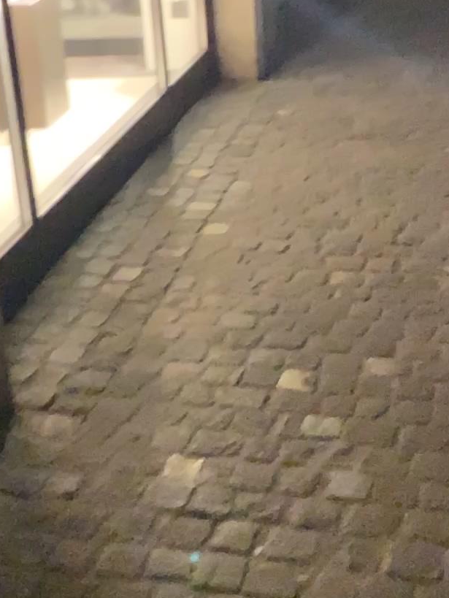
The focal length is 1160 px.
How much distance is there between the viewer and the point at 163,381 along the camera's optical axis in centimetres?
282

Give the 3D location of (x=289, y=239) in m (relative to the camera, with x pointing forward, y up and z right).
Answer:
(3.57, 0.19, 0.20)

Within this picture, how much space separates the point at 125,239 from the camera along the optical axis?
363 cm

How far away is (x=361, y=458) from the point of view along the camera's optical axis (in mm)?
2472

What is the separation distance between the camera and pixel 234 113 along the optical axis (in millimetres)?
4836

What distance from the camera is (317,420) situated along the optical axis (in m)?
2.63

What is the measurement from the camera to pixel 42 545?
223cm

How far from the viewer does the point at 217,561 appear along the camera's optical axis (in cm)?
217

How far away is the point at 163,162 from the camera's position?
4.29 metres

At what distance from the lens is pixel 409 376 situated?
110 inches
